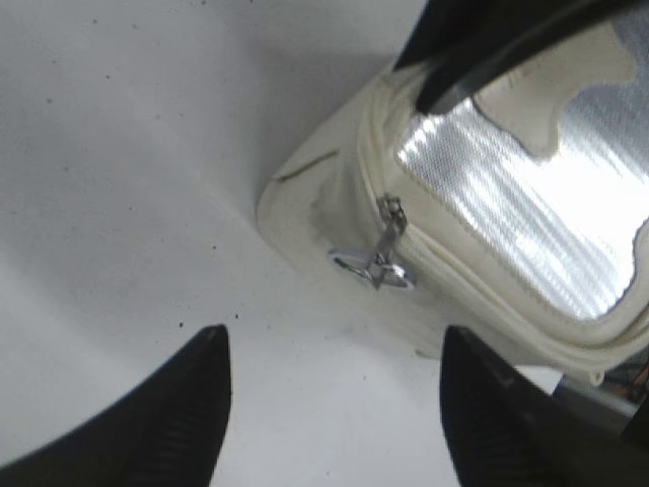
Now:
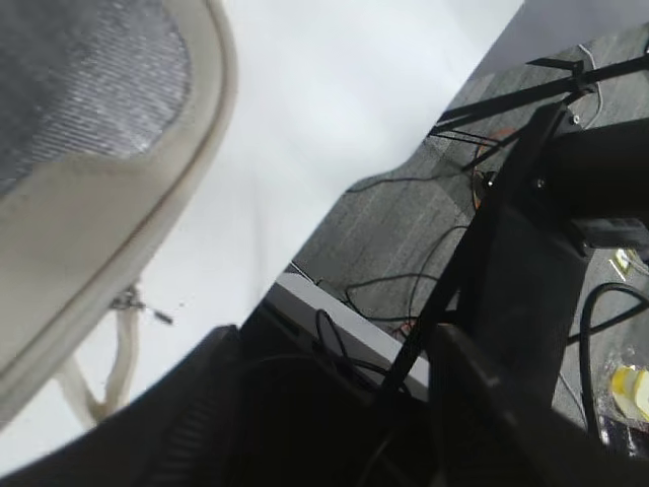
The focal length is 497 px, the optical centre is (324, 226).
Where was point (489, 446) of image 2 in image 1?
on the gripper
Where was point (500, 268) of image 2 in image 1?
out of view
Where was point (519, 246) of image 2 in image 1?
out of view
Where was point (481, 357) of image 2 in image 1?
on the gripper
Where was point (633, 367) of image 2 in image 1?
out of view
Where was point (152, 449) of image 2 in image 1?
on the gripper
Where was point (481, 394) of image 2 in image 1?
on the gripper
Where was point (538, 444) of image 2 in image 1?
on the gripper
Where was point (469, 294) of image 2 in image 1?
out of view
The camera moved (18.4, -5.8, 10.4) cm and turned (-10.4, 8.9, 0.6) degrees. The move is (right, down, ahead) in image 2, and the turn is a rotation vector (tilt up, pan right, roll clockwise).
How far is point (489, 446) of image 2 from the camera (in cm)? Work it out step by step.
In image 1: it moves with the camera, so can't triangulate
Depth ≈ 8.2 cm
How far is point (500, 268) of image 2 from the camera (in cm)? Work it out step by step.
In image 1: out of view, so can't triangulate
Depth ≈ 40.7 cm
